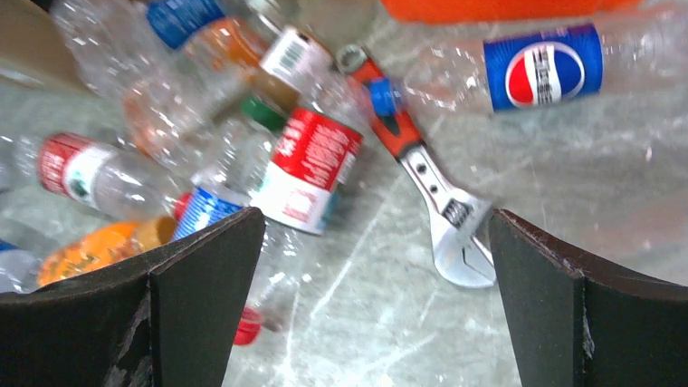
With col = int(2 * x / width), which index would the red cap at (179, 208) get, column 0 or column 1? Column 0.
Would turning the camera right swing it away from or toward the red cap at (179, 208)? Away from.
